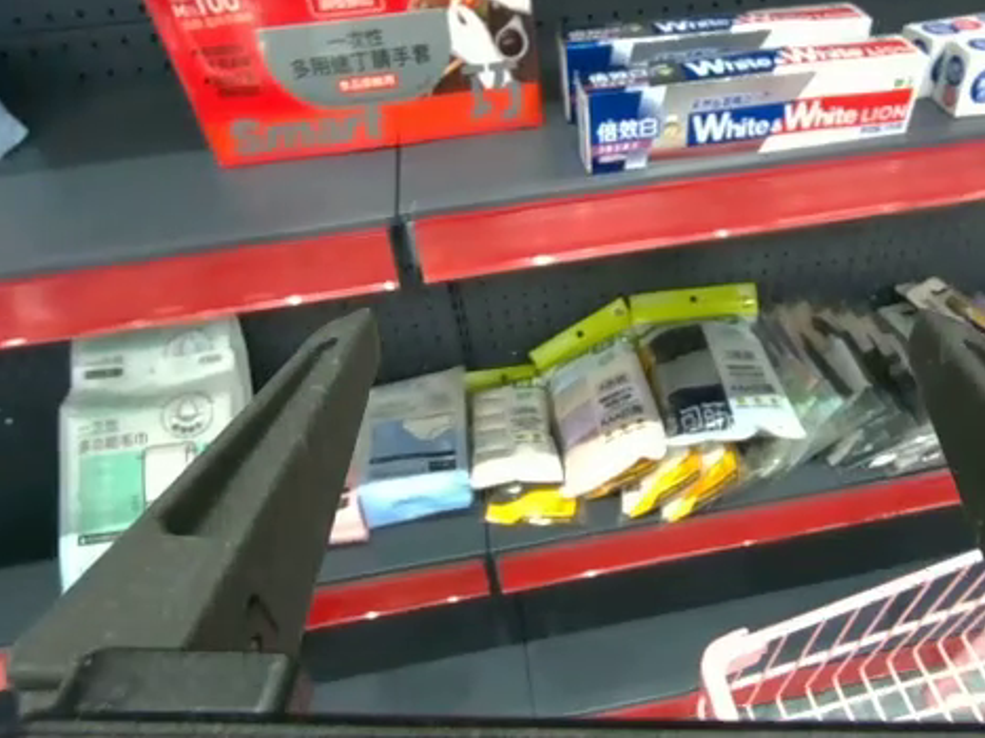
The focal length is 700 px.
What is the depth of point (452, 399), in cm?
83.1
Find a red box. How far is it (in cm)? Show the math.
Pixel: (327, 64)
Endpoints: (178, 72), (536, 72)
Size in the image = 536 − 178 = 358 px
True size ≈ 23.5 cm
Distance = focal length × true size ÷ size in the image = 700 × 23.5 ÷ 358 = 45.9 cm
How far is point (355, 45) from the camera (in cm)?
46.7
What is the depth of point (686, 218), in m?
0.46
